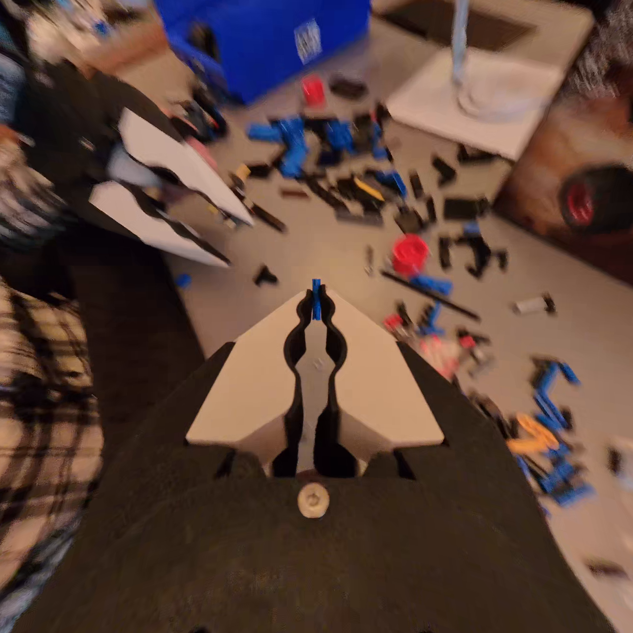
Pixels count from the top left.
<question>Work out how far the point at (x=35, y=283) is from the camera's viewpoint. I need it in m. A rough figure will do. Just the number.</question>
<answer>0.47</answer>
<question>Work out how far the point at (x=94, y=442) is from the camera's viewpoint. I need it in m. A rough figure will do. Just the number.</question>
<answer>0.27</answer>
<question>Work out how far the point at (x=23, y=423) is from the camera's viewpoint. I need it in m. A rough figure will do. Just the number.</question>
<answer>0.22</answer>
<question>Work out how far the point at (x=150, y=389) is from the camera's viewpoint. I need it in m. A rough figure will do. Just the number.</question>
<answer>0.23</answer>
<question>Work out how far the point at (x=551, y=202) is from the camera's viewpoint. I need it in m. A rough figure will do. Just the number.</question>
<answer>0.22</answer>
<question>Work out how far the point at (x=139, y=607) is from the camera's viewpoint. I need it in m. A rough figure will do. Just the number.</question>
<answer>0.04</answer>
